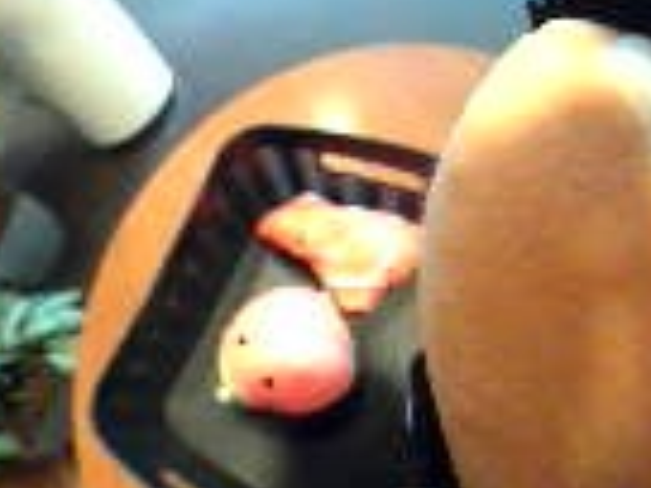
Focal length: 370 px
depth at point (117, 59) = 121.9 cm
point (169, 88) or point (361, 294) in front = Point (361, 294)
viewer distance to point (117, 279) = 49.1 cm
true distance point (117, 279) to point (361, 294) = 34.3 cm
